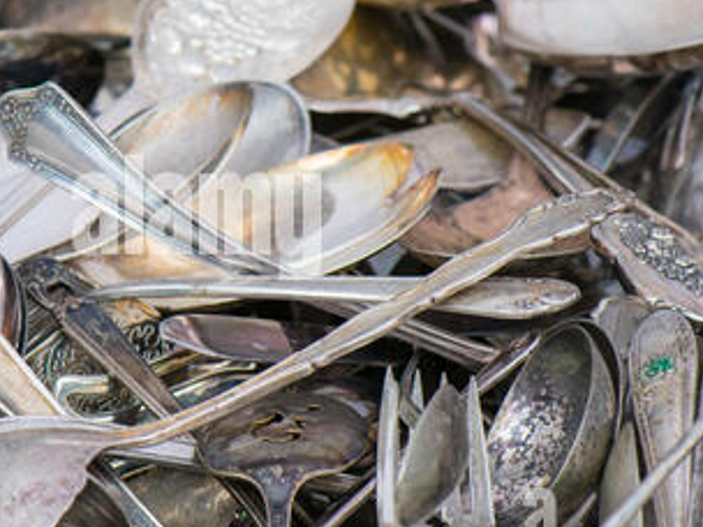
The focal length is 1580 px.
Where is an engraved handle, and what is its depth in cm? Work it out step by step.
Pixel: (394, 310)
Endpoints: (121, 444), (611, 195)
Size in the image = sqrt((611 - 121)^2 + (444 - 195)^2) = 550 px
Real size ≈ 13.1 cm
Depth = focal length * real size / size in the image = 1580 * 13.1 / 550 = 37.6 cm
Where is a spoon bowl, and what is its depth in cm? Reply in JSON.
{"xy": [551, 431], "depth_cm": 36.1}
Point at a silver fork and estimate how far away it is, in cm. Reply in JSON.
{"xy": [456, 500], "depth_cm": 34.2}
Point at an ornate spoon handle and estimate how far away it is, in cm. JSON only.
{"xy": [105, 174], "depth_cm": 40.7}
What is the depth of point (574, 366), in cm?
36.8
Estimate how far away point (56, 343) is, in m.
0.39
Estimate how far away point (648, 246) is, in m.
0.40
